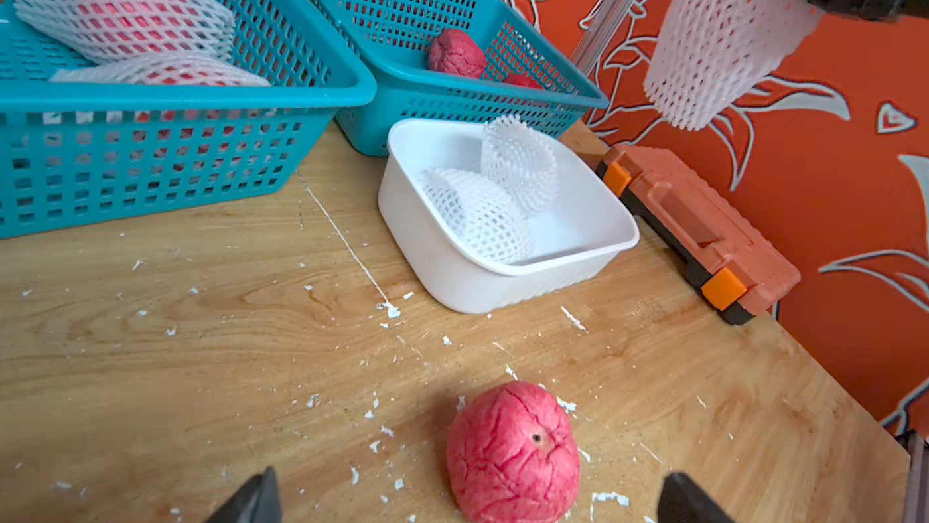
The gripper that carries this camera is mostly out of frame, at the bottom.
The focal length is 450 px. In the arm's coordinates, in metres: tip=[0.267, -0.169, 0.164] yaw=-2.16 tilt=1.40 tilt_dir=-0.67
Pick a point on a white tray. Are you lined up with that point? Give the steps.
White tray: at (452, 277)
Going straight down, the gripper lands: below the image
Offset right in the image ≈ 0.035 m
Offset up in the image ≈ 0.189 m
Image right, in the arm's axes = (cos(yaw), sin(yaw)) = (cos(-2.16), sin(-2.16)) = (-0.556, -0.831)
Image up, in the arm's axes = (-sin(yaw), cos(yaw)) = (0.831, -0.556)
Move = offset right × image right + offset up × image up = 0.035 × (-0.556, -0.831) + 0.189 × (0.831, -0.556) = (0.138, -0.134) m
New position = tip + move = (0.267, -0.169) + (0.138, -0.134) = (0.405, -0.303) m
Length of the move = √(0.138² + (-0.134)²) = 0.192 m
Lined up (within 0.02 m)? 0.192 ≥ 0.02, so no
